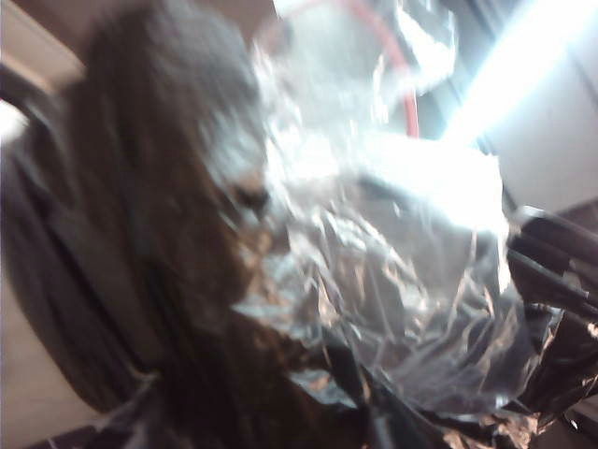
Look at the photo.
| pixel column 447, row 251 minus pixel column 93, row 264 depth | 0.07 m |
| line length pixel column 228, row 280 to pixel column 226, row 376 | 0.02 m |
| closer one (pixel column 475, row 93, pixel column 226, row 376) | Pixel column 226, row 376 |
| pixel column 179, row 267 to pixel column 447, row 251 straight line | 0.11 m |
